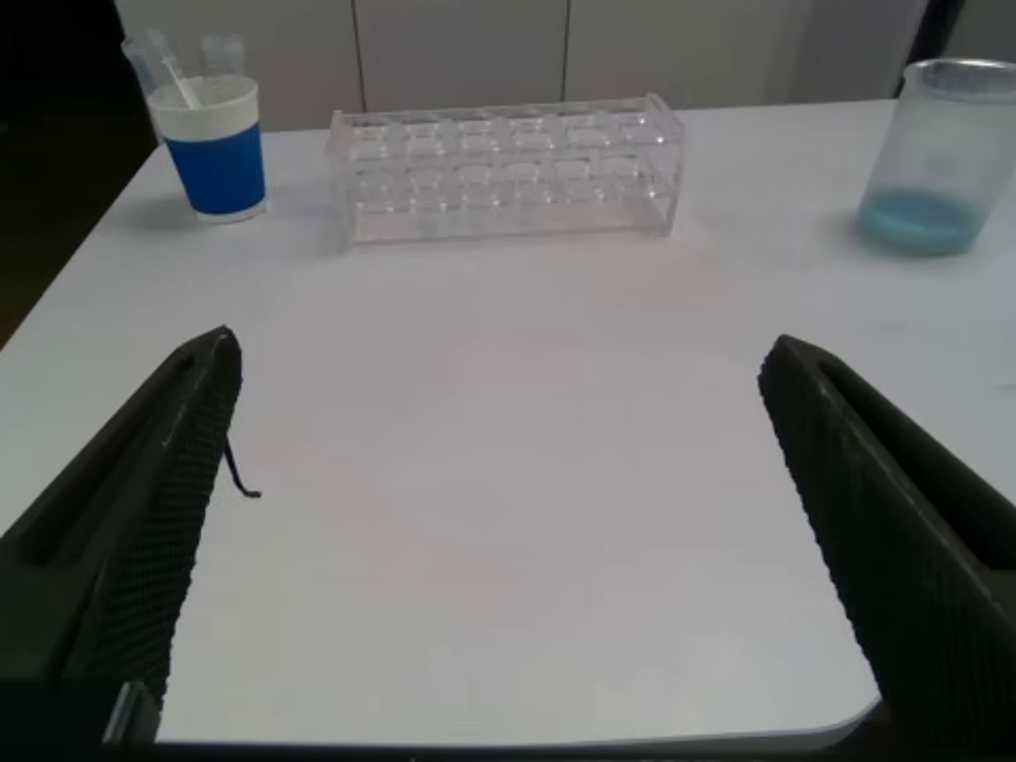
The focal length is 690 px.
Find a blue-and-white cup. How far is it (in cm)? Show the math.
Location: (210, 134)
Endpoints: (201, 78), (213, 221)
Span in the image = sqrt((213 - 201)^2 + (221 - 78)^2) = 144 px
True span: about 10.5 cm
Distance from the camera = focal length * true span / span in the image = 690 * 10.5 / 144 = 50.3 cm
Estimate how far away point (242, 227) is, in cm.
51.7
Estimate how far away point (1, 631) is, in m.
0.065
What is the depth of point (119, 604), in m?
0.073
